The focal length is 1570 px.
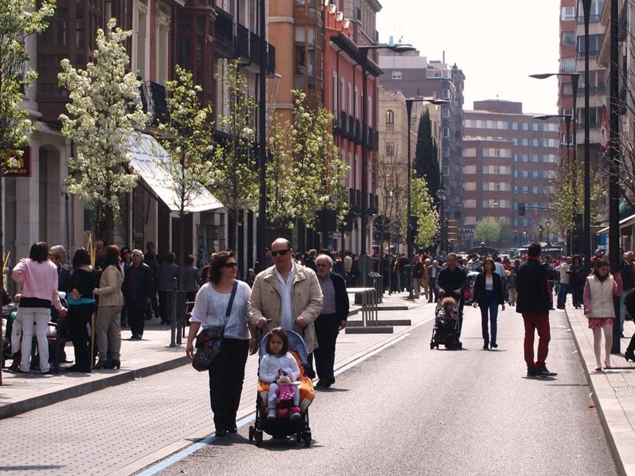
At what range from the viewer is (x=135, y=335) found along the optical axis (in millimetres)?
31082

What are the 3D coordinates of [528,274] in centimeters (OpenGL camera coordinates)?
(320, -56, -2389)

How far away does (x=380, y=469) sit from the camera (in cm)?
1254

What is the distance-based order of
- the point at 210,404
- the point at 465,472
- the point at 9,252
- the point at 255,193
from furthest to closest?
the point at 255,193 → the point at 9,252 → the point at 210,404 → the point at 465,472

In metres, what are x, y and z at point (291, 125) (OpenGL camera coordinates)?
(-1.10, 4.77, -66.59)

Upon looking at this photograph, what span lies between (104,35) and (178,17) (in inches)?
591

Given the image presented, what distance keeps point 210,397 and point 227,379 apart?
82.4 inches

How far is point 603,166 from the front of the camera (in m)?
47.4

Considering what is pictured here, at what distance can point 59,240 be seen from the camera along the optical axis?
3523 cm

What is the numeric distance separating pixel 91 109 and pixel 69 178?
1.97 m

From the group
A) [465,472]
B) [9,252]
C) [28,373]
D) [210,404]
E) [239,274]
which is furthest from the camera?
[239,274]

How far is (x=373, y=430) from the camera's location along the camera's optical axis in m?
15.6

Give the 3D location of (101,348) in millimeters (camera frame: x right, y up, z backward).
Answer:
(-3195, -1636, -23242)

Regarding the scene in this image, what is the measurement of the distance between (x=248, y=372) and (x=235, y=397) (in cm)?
983

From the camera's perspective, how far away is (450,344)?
1213 inches

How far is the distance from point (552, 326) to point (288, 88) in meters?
32.0

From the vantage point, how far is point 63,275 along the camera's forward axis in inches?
1040

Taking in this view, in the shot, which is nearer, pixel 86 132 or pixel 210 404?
pixel 210 404

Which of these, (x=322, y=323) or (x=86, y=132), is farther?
(x=86, y=132)

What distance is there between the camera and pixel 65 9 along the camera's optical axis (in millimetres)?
33549

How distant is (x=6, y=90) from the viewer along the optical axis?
20210 millimetres

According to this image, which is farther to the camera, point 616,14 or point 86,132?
point 86,132

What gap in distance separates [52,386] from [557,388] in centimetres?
679
